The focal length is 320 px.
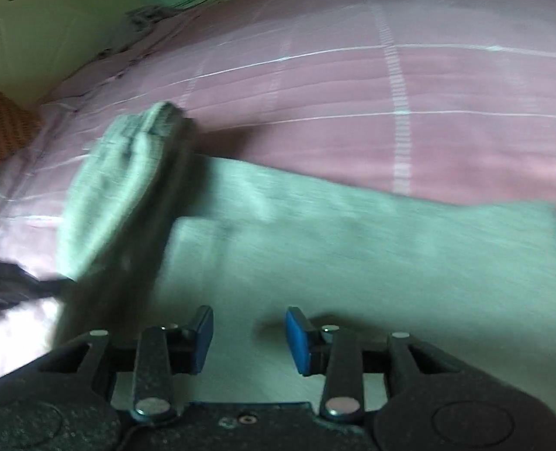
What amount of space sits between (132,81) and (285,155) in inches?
23.08

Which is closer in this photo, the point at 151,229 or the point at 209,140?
the point at 151,229

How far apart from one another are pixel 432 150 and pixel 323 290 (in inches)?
6.62

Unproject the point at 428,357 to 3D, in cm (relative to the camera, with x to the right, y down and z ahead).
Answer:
(4.3, 3.6, 7.9)

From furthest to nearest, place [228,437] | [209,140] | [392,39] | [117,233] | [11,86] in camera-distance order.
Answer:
[11,86], [392,39], [209,140], [117,233], [228,437]

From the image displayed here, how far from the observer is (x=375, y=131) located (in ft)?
0.963

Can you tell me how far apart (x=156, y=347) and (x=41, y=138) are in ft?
2.846

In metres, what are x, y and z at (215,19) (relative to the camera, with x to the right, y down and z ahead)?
(-0.194, -0.699, 0.921)

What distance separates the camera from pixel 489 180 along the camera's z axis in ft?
0.723

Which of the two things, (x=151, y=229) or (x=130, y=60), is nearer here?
(x=151, y=229)

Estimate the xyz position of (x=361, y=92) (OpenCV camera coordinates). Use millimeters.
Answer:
(98, -154, 346)

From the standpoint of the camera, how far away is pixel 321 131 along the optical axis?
1.040 ft

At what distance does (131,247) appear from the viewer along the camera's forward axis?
22.4cm

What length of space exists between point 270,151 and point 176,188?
104 millimetres

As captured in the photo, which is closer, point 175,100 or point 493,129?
point 493,129

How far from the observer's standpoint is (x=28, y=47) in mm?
820

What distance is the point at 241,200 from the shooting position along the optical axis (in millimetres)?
252

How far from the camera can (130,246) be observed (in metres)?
0.224

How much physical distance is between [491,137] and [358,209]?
0.168m

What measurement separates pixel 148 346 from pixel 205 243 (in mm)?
141

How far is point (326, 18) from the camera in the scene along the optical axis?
574 millimetres

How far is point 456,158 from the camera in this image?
0.798 feet

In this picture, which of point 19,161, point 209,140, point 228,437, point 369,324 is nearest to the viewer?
point 228,437
